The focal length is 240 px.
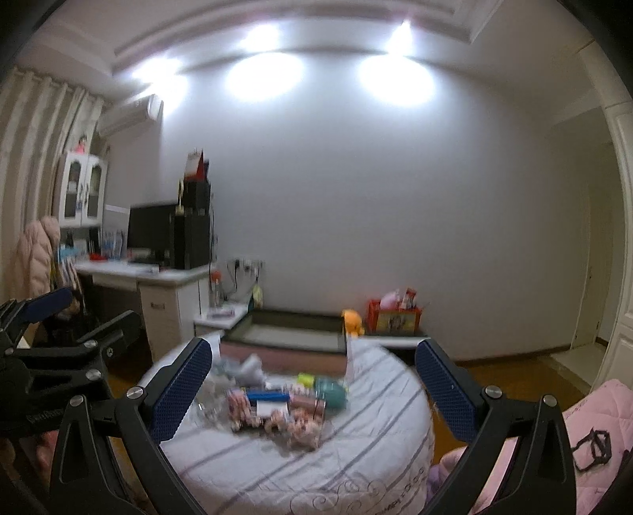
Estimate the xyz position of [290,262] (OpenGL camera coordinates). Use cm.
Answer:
(-14.0, 6.6, -165.0)

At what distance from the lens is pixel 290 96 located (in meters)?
1.474

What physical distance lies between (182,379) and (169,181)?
80.96 inches

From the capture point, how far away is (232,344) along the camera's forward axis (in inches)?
19.48

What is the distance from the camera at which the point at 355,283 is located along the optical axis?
163.8 cm

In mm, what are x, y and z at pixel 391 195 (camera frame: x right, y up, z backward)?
(535, 511, -1534)

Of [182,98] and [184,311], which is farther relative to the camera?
[182,98]

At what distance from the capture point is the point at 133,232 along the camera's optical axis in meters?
1.547

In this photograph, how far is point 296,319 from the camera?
0.706m

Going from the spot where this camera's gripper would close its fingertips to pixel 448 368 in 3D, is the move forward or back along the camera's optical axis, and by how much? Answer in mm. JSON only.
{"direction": "back", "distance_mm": 40}

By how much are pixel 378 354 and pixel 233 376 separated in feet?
1.149

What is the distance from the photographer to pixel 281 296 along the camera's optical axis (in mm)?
1692

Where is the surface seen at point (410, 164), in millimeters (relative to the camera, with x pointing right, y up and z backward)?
(691, 743, -1488)

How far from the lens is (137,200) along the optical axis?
5.550 ft

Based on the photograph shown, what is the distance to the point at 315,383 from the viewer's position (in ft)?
1.276

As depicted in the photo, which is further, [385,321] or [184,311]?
[385,321]

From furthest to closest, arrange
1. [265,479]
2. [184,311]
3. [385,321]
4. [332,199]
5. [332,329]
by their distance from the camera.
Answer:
[332,199] → [385,321] → [184,311] → [332,329] → [265,479]

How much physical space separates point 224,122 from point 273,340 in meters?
1.707

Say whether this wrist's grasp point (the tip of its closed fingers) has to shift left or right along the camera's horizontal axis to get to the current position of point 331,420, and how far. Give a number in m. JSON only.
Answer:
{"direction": "right", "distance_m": 0.031}

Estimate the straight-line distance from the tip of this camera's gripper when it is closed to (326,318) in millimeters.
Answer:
581

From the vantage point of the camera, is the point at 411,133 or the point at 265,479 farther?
the point at 411,133

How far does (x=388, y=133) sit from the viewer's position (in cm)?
146.5

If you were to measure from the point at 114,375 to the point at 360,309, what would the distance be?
6.070 ft

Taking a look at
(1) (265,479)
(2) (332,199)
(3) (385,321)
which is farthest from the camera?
(2) (332,199)

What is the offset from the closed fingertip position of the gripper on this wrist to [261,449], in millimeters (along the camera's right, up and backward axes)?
(-70, -208, -139)

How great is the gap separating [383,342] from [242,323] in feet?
3.091

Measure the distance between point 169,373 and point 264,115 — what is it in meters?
1.884
